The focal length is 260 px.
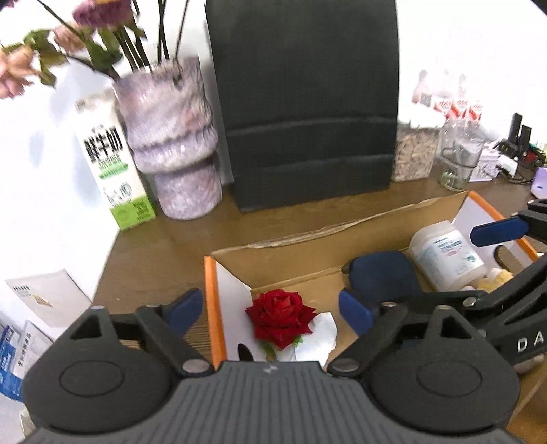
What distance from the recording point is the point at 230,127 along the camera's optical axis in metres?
0.312

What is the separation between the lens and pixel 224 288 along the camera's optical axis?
21.2cm

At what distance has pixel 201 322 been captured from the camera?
0.828ft

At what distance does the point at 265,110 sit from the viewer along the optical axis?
306mm

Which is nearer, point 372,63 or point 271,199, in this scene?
point 372,63

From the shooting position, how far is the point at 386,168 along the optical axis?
0.376m

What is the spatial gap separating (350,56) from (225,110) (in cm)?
17.9

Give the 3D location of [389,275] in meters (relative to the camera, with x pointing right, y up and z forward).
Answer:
(0.117, -0.046, 0.231)

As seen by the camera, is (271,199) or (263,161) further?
(271,199)

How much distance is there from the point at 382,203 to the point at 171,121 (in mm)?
328

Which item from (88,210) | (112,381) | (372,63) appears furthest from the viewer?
(88,210)

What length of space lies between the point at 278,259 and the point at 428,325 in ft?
0.600

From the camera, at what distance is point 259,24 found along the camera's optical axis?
23.4 cm

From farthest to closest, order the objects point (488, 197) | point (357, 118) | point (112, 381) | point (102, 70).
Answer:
point (488, 197), point (357, 118), point (102, 70), point (112, 381)

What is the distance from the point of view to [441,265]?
218 millimetres

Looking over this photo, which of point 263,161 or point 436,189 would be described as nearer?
point 263,161

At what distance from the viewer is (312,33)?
0.810 ft

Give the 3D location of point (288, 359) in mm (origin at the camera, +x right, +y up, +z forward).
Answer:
(14, -109, 192)

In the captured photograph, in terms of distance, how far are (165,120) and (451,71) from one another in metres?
0.552

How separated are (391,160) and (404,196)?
0.216 feet

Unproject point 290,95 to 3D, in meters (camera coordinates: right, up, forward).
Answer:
(0.024, 0.172, 0.298)

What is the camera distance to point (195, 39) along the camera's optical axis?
0.990 feet

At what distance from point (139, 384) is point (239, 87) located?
1.044 ft
